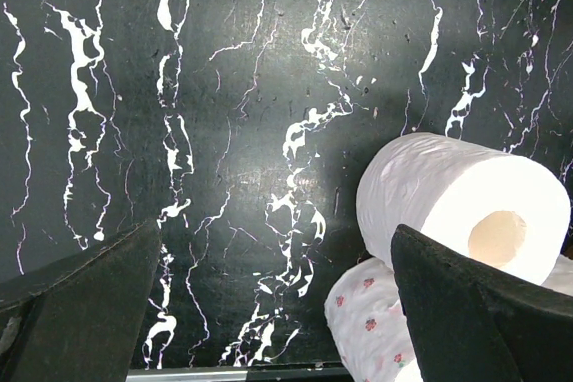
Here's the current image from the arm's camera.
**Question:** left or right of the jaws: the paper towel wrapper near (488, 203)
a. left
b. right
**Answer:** b.

